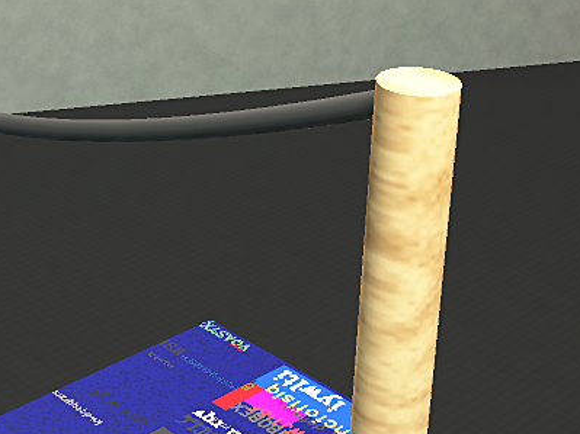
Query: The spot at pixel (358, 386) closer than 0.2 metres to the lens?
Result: no
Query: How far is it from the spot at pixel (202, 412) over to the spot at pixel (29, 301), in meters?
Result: 1.92
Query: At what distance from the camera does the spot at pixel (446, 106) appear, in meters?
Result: 0.41
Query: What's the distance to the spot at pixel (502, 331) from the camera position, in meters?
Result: 2.83
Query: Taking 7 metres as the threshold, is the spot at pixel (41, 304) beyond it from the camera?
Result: no
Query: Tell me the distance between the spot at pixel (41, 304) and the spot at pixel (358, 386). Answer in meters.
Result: 2.45
